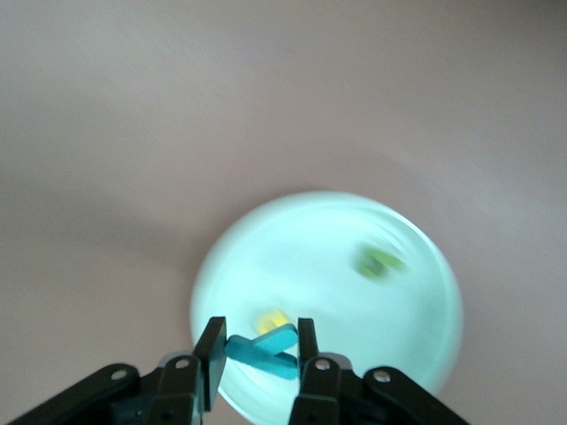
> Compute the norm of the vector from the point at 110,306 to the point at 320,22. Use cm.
27.4
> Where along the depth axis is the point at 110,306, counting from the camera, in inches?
10.9
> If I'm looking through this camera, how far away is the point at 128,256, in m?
0.270
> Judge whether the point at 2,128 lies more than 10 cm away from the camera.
Yes.
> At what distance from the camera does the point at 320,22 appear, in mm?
247
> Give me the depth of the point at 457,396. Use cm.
30.2
